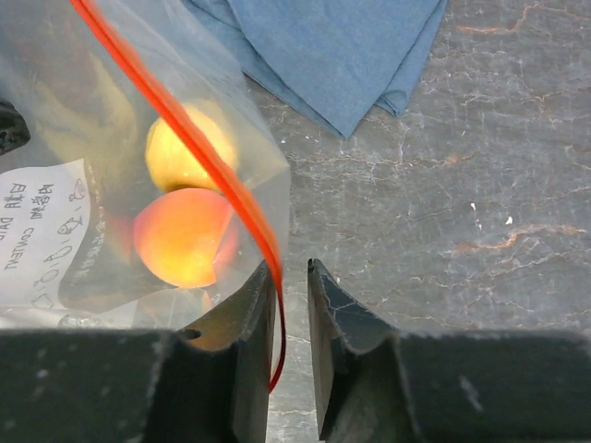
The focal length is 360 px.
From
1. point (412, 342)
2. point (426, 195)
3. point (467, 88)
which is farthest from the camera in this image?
point (467, 88)

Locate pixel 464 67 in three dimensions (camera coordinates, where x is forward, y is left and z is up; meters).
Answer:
(0.426, -0.201, 0.185)

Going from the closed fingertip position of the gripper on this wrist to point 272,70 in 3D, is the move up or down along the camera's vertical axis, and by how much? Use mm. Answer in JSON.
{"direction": "up", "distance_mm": 174}

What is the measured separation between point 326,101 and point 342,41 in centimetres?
7.3

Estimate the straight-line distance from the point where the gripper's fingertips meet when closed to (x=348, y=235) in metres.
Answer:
0.235

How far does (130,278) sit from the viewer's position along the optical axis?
0.333 metres

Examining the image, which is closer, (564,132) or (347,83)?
(347,83)

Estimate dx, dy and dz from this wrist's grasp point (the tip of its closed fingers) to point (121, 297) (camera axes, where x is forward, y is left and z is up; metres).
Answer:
(0.181, 0.159, -0.052)

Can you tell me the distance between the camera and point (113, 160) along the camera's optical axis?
349 millimetres

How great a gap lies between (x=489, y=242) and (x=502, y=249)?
0.018 m

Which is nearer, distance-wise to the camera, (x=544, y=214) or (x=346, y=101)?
(x=346, y=101)

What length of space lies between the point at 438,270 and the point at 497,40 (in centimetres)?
29.6

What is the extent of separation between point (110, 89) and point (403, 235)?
1.103ft

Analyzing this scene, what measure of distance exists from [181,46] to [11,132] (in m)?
0.280

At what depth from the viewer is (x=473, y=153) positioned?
41.3 cm

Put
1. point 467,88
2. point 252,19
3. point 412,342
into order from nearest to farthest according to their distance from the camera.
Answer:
point 412,342
point 252,19
point 467,88

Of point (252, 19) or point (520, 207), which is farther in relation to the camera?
point (520, 207)

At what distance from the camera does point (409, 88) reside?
39.2 centimetres

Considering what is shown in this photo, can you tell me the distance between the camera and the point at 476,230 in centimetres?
40.1

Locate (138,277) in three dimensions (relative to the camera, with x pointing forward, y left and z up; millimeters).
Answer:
(334, 145, -51)

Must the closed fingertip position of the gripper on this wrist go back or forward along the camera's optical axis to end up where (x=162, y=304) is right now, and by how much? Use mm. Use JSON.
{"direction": "forward", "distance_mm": 181}

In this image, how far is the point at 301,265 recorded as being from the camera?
0.366 m

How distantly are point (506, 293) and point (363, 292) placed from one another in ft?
0.544

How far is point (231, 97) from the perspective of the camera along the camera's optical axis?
37.0 centimetres

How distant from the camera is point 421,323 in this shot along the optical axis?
1.238 feet

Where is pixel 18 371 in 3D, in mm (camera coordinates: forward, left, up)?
(32, 25, -13)

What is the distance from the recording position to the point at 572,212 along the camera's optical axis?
1.387ft
